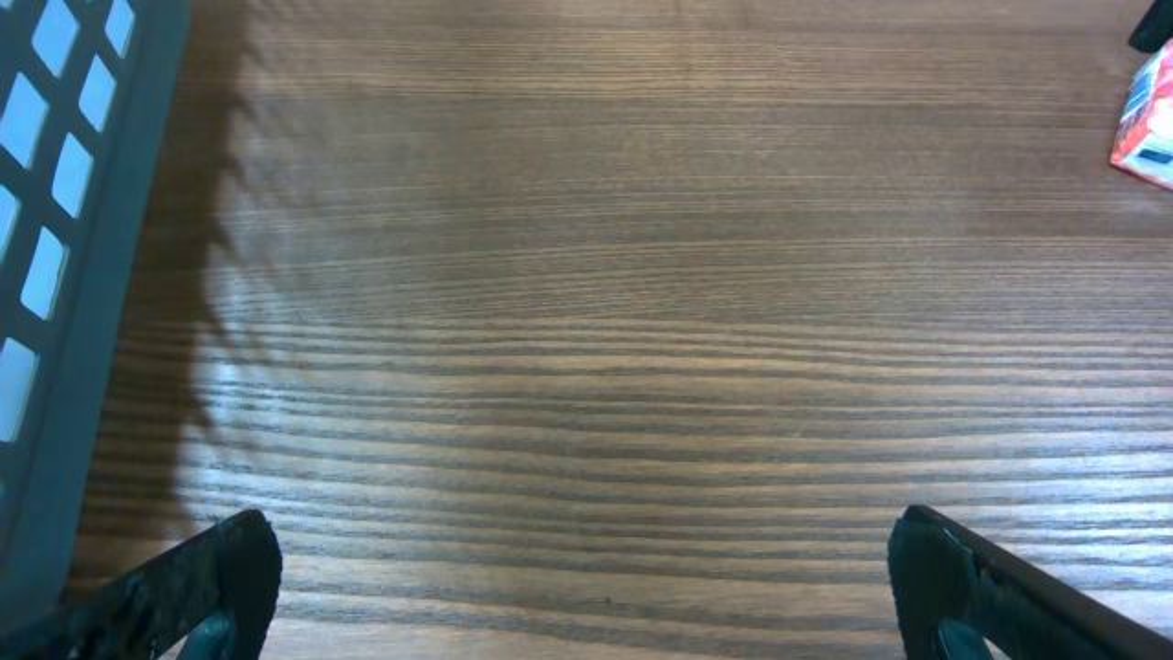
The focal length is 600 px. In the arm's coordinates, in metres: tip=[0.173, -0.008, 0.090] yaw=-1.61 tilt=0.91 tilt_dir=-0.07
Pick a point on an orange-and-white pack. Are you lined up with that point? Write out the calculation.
Orange-and-white pack: pixel (1142, 153)
Spot straight below the gripper: (572, 583)
Gap right in the image ≈ 0.255 m
Gap up in the image ≈ 0.182 m
Image right, in the arm's axes = (cos(yaw), sin(yaw)) = (cos(-1.61), sin(-1.61)) = (-0.039, -0.999)
Image up, in the arm's axes = (-sin(yaw), cos(yaw)) = (0.999, -0.039)
Move = gap right * image right + gap up * image up = 0.255 * (-0.039, -0.999) + 0.182 * (0.999, -0.039) = (0.172, -0.262) m
New position = tip + move = (0.173, -0.008) + (0.172, -0.262) = (0.345, -0.270) m
Length of the move = sqrt(0.172^2 + (-0.262)^2) = 0.313 m
Lined up (within 0.02 m)? 0.313 >= 0.02, so no
